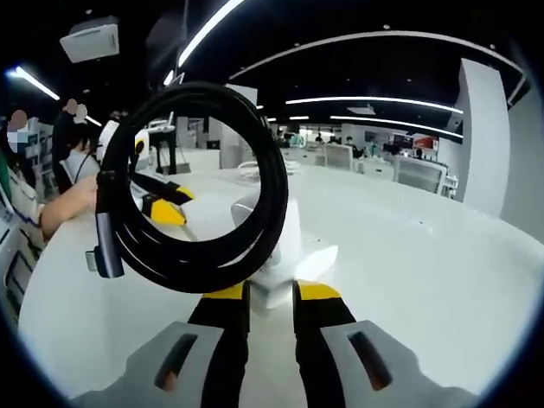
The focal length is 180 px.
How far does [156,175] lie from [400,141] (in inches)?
212.65

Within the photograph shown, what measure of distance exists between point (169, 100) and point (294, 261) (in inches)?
4.85

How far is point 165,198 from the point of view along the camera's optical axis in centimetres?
27.4

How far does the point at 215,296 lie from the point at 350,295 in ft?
0.379

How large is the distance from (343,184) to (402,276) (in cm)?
46.1

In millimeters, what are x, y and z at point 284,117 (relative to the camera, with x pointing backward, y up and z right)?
(-5186, 2642, 369)

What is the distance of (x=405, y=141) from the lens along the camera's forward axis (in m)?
3.758

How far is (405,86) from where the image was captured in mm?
2555

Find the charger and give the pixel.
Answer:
(278, 246)

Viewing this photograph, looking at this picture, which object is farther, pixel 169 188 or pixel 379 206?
pixel 379 206

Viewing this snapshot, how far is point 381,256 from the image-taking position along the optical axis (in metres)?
0.191

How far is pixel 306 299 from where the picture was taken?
0.085m

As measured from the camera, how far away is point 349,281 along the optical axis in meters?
0.154

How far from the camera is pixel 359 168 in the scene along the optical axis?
2253 mm

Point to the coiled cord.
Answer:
[195, 186]

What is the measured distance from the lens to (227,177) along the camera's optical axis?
57.7 cm

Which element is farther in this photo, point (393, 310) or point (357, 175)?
point (357, 175)

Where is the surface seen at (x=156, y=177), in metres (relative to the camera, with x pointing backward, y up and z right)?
(-0.271, 0.046, -0.202)

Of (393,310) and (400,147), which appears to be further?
(400,147)
